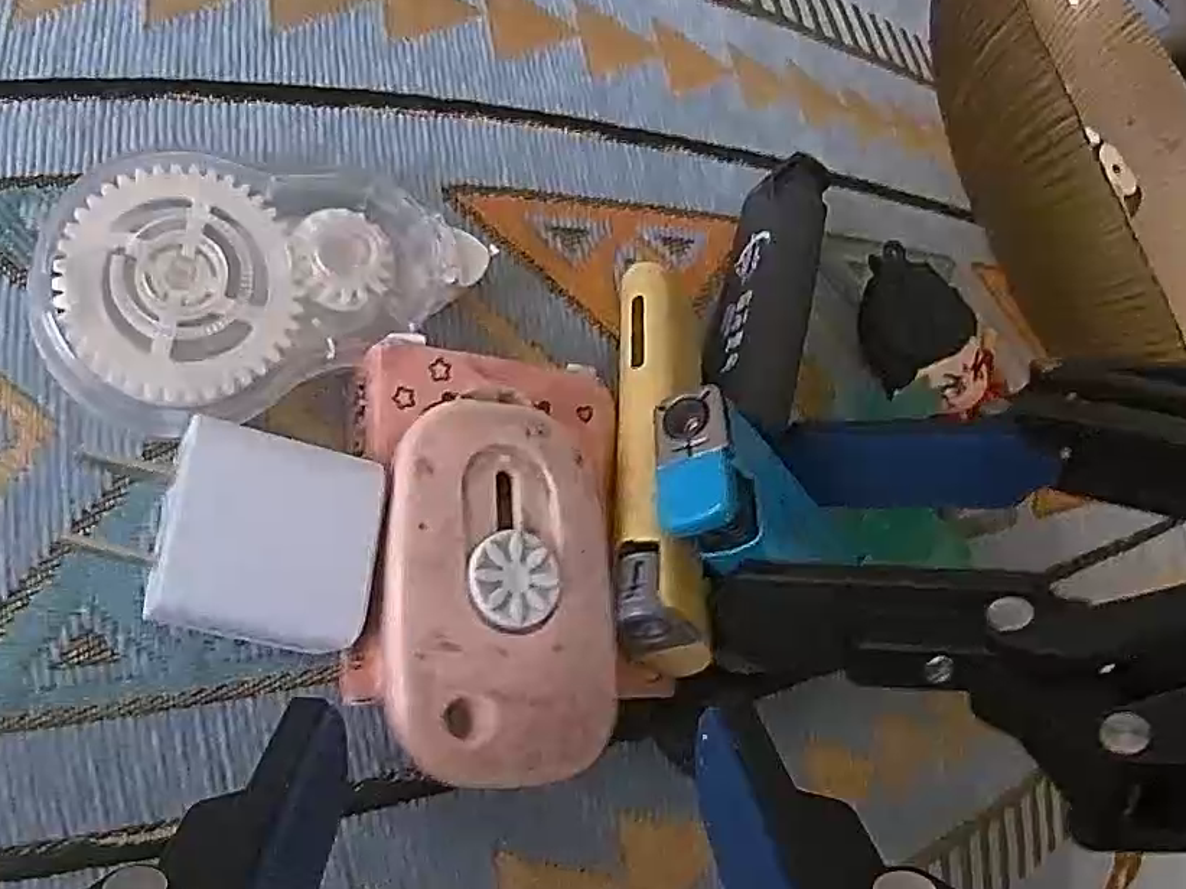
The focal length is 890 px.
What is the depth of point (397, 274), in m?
0.146
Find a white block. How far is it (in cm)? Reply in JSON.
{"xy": [270, 527], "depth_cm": 11.2}
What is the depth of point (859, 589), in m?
0.127
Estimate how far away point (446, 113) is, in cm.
17.3
